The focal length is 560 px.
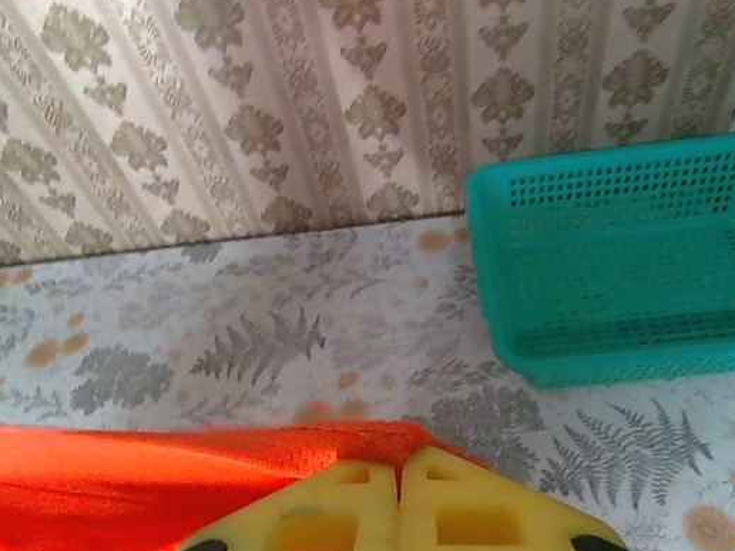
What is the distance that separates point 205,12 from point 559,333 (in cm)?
48.0

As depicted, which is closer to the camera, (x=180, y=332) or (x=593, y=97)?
(x=593, y=97)

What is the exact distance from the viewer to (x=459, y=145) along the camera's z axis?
0.651m

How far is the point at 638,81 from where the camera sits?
0.582 metres

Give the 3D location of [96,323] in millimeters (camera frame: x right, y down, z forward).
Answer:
(-340, 60, 709)

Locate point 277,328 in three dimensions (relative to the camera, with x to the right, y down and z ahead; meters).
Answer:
(-0.105, 0.061, 0.656)

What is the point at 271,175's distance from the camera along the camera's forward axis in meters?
0.689

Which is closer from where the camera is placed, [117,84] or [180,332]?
[117,84]

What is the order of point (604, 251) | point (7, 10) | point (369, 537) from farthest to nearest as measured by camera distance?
point (604, 251) → point (7, 10) → point (369, 537)

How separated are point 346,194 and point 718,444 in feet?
1.582

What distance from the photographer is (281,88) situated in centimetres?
59.9

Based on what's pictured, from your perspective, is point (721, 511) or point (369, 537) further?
point (721, 511)

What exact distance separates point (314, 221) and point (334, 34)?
262 millimetres

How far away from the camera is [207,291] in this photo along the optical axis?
0.711m

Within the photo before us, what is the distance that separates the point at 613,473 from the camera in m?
0.487

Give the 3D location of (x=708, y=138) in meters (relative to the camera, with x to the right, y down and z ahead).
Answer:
(0.367, -0.147, 0.576)

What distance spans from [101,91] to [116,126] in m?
0.044

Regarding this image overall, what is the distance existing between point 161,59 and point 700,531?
2.179 feet

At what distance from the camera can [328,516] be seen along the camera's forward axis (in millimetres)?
72

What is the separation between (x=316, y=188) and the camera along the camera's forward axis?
70.5 centimetres

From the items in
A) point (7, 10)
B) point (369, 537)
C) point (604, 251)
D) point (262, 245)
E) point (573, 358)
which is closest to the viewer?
point (369, 537)

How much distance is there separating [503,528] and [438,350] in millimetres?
533

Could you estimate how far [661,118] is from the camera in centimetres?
61.6
